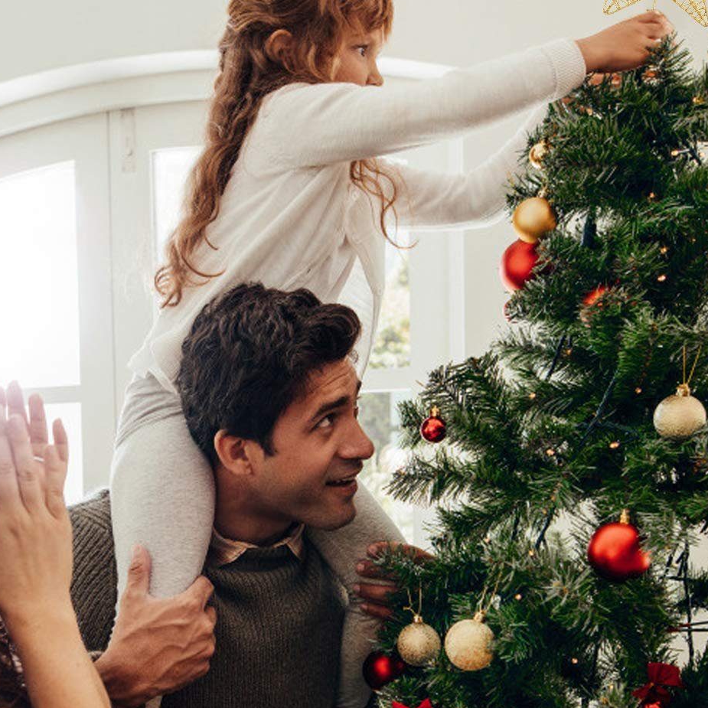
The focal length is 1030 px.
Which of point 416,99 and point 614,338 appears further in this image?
point 416,99

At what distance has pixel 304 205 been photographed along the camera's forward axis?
143 cm

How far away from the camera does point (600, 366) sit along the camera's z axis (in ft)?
3.50

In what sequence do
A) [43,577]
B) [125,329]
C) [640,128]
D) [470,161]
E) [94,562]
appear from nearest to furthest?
[43,577]
[640,128]
[94,562]
[470,161]
[125,329]

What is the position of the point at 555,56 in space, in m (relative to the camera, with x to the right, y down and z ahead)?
(0.23, -0.35, 1.22)

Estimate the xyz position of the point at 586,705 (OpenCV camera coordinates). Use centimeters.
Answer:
(25, 37, 106)

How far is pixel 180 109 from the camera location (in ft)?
8.19

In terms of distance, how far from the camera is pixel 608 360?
1.05 metres

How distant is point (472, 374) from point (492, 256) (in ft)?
2.93

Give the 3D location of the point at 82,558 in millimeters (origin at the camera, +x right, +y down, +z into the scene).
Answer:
(-367, 277, 1406)

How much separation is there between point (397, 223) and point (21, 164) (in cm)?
139

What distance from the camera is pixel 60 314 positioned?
8.72ft

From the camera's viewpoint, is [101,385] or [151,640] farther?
[101,385]

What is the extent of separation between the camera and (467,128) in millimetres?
1315

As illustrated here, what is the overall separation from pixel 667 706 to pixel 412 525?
1.35 metres

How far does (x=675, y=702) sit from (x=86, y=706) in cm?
55

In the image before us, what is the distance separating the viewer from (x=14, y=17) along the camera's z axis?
97.3 inches

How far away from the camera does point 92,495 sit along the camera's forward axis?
1570 millimetres

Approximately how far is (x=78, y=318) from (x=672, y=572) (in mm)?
1769

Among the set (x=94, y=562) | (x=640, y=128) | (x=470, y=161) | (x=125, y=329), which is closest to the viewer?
(x=640, y=128)

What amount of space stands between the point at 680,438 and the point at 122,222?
1.83 m

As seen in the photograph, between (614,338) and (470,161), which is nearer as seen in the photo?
(614,338)

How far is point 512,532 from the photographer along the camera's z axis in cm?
106
